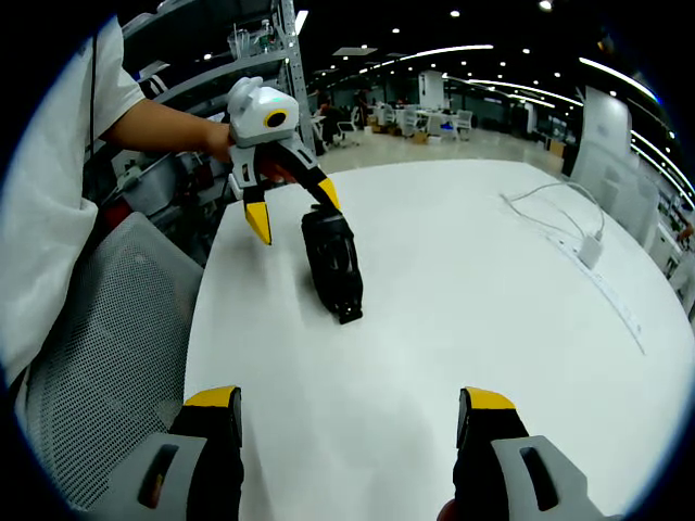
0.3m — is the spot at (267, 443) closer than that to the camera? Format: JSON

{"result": true}

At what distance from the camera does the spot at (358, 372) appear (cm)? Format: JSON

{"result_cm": 18.1}

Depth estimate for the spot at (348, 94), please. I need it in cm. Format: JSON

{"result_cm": 393.2}

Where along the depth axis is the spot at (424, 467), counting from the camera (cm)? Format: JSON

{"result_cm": 11.7}

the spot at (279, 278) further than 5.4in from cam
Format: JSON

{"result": true}

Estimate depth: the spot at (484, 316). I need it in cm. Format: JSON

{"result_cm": 20.6}

